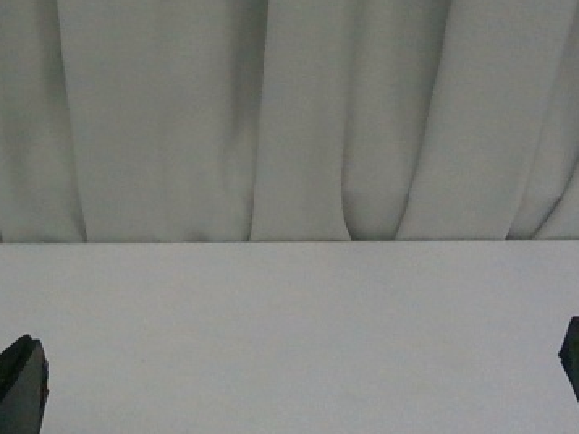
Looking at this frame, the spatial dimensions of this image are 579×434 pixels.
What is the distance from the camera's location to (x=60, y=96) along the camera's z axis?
0.470m

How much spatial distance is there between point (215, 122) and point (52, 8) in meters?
0.143

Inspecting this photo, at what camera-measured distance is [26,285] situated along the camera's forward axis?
1.666 feet

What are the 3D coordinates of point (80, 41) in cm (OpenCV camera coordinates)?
(-14.4, -12.1, 42.9)

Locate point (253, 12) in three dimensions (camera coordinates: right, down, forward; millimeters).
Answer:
(-26, -142, 443)

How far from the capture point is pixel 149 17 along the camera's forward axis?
422 mm

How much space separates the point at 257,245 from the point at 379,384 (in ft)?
0.580

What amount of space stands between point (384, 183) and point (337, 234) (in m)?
0.064

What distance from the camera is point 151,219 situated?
1.798 ft

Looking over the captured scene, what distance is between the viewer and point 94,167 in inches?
19.76

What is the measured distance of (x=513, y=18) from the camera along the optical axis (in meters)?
0.442

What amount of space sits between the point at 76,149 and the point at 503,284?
0.362m

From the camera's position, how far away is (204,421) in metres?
0.412

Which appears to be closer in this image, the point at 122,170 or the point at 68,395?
the point at 68,395

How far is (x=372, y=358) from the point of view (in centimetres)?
47.0

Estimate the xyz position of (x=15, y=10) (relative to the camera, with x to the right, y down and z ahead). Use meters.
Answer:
(-0.190, -0.143, 0.424)

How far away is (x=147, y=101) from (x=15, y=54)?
0.101m

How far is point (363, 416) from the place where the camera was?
0.426 m

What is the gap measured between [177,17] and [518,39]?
23.4 centimetres
